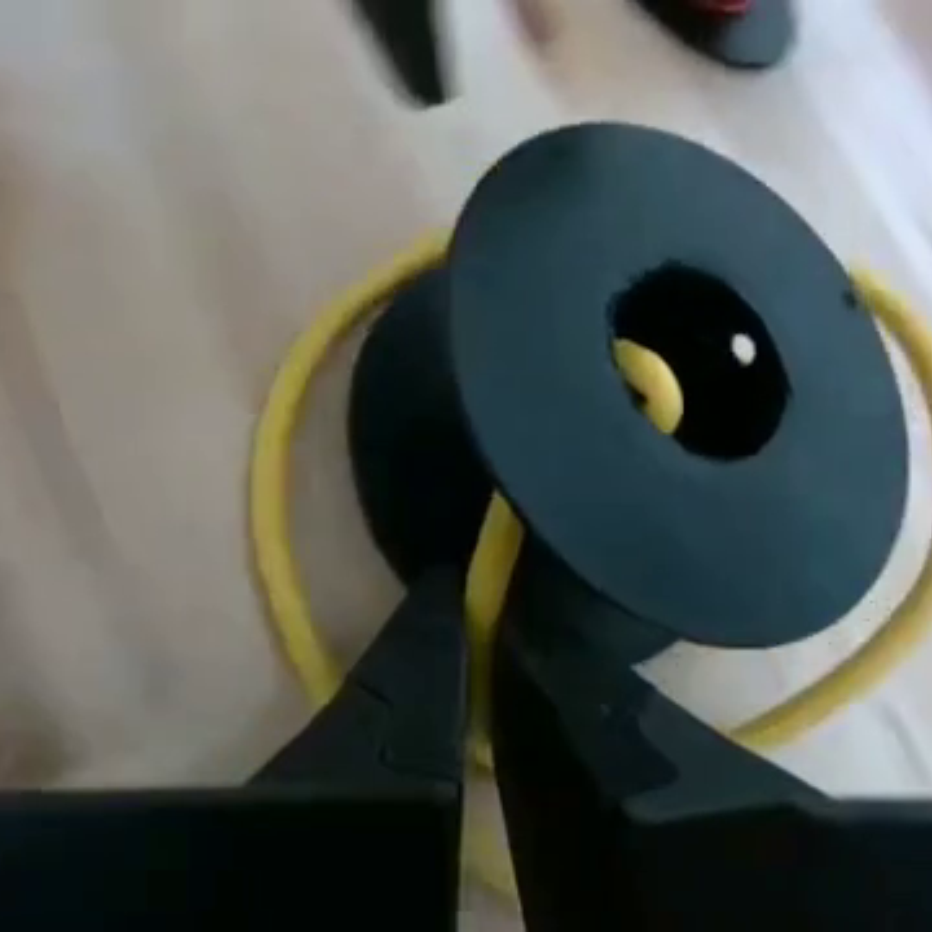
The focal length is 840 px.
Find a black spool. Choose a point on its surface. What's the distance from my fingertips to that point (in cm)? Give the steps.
Where the fingertips would meet: at (479, 615), depth: about 10.9 cm
Black spool: at (723, 526), depth: about 9.4 cm
Forward = object depth - fingertip depth = 9.4 - 10.9 = -1.5 cm
Right of the fingertips: about 2.6 cm
Down from the fingertips: about -1.2 cm
Distance = sqrt(forward^2 + right^2 + down^2) = sqrt((-1.5)^2 + 2.6^2 + (-1.2)^2) = 3.2 cm
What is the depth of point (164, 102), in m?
0.129
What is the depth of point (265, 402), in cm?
11.7
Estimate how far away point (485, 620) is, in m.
0.093
